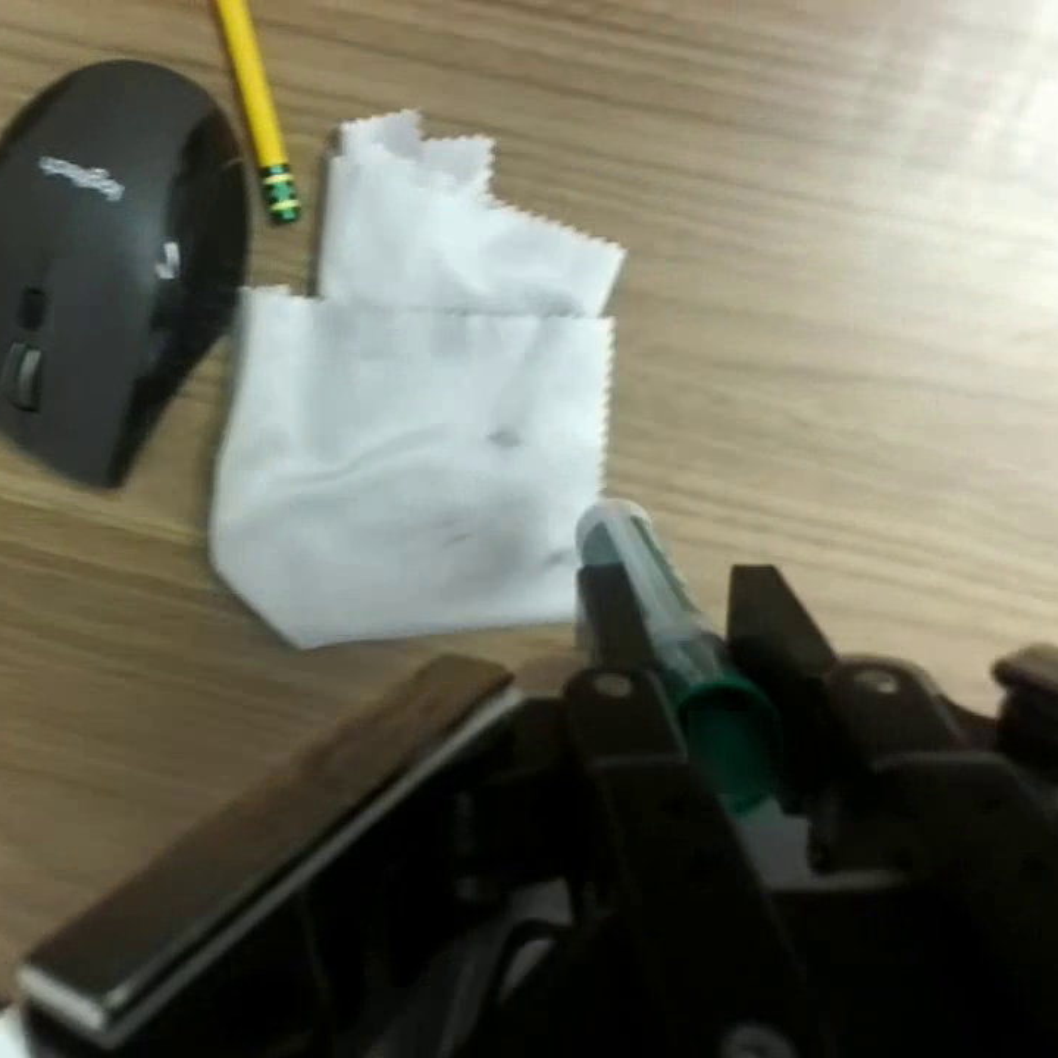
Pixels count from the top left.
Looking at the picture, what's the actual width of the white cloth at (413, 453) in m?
About 0.100 meters

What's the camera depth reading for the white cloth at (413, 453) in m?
About 0.291 meters

